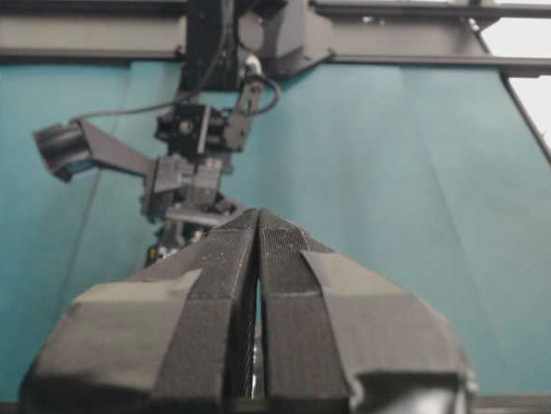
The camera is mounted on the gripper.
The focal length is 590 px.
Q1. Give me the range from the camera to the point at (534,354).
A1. 39 centimetres.

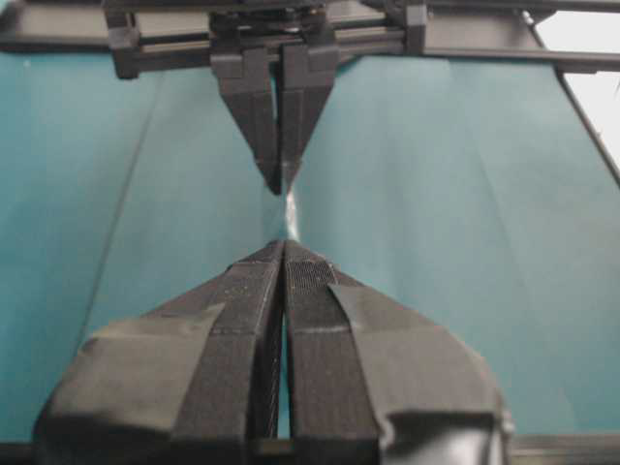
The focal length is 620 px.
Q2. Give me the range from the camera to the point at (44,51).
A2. 68 centimetres.

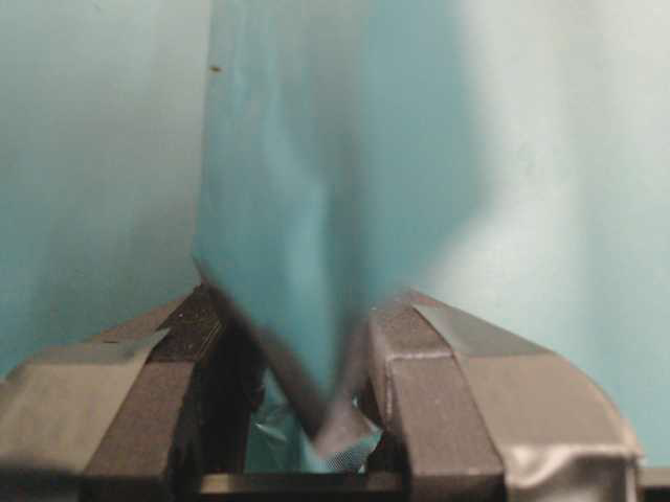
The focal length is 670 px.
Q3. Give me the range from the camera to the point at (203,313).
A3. 12 centimetres.

